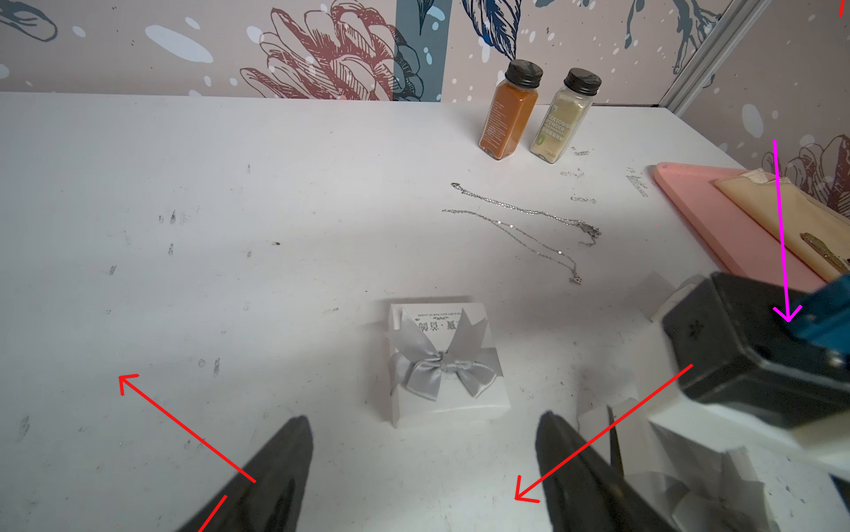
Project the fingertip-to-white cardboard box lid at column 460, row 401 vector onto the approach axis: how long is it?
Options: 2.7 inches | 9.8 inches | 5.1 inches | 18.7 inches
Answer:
2.7 inches
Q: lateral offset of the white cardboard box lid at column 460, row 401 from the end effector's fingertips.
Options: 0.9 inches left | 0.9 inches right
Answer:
0.9 inches right
